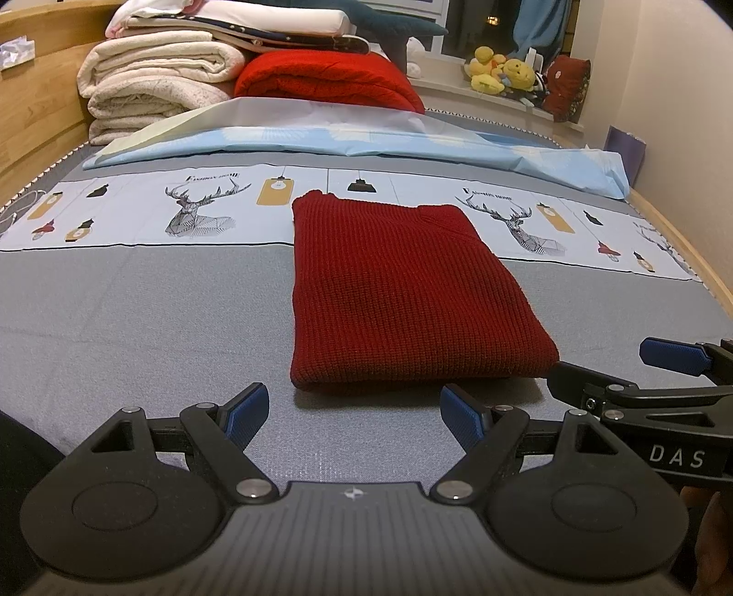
what is distance between the spot at pixel column 634, row 250 and the folded red sweater seen at column 403, row 294
Roughly is fine. -> About 766 mm
How far off is the folded red sweater seen at column 403, row 294 from whoever took this picture? Roughly is fine. -> About 316 mm
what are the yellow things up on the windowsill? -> plush toys
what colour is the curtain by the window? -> The curtain is blue.
Depth of the spot at pixel column 601, row 88 minus depth of the spot at pixel column 103, row 394? Roughly is fine. -> About 849 mm
Work out how far the spot at pixel column 634, row 250 is from the camera's viewpoint. Roughly is fine. -> About 655 mm
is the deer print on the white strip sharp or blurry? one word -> Sharp
